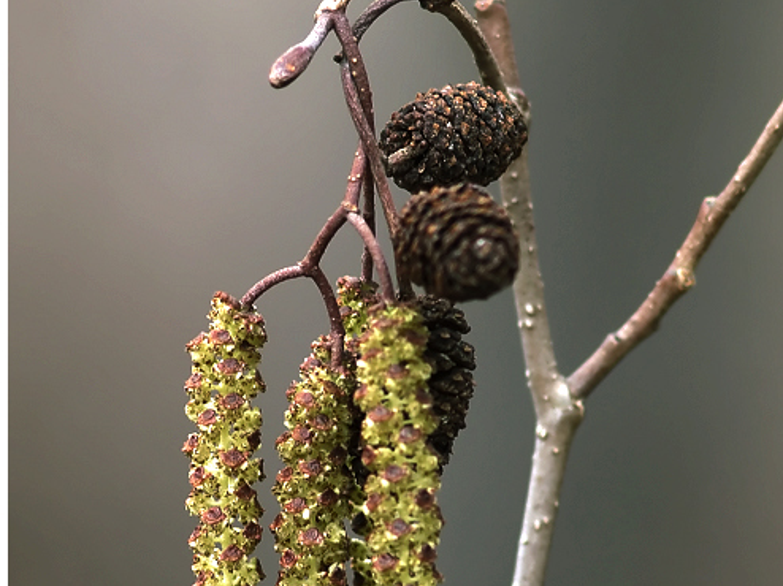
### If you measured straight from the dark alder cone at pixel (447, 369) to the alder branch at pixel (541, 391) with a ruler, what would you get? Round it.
~7 centimeters

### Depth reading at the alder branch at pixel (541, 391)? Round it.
~22 centimeters

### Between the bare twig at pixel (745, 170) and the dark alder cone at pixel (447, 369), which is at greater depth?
the bare twig

